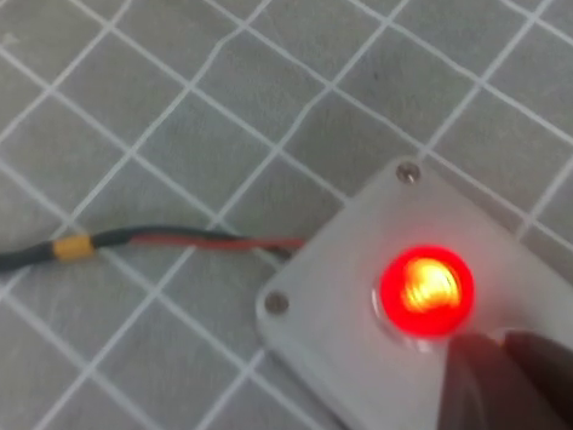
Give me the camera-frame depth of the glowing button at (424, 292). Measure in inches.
Estimated at 8.2in.
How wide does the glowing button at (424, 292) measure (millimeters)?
Maybe 28mm.
